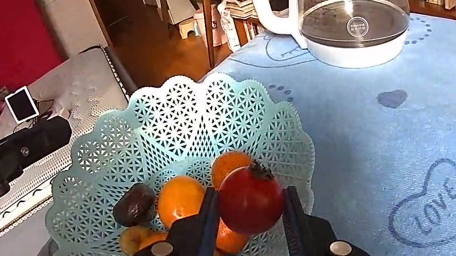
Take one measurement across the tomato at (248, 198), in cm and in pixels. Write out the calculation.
Physical size ≈ 2.9 cm
Edge pixels: (230, 172), (269, 228)
Size in the image = √((269 − 230)² + (228 − 172)²) = 68 px
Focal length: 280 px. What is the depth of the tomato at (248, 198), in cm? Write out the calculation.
Depth = focal length × physical size / size in the image = 280 × 2.9 / 68 = 11.9 cm
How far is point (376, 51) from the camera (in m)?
0.297
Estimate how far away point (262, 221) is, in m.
0.111
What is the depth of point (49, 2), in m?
2.663
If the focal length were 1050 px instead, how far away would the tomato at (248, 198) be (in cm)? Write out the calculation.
Depth = focal length × physical size / size in the image = 1050 × 2.9 / 68 = 44.8 cm
